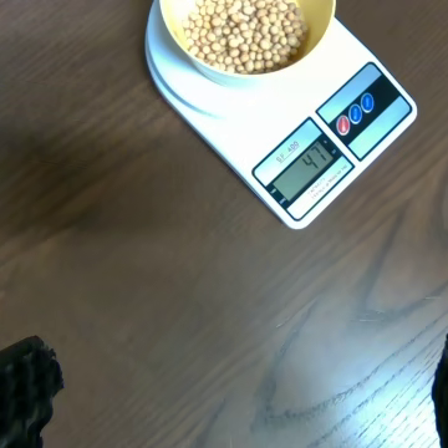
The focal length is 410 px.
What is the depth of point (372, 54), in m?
0.362
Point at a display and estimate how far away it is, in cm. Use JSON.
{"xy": [314, 161], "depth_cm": 32.7}
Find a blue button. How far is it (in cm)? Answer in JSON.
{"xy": [366, 101], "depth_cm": 33.6}
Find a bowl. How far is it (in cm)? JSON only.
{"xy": [237, 80], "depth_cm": 27.8}
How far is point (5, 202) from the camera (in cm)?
32.8
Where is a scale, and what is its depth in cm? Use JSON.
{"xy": [300, 131], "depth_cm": 32.7}
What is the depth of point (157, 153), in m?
0.341
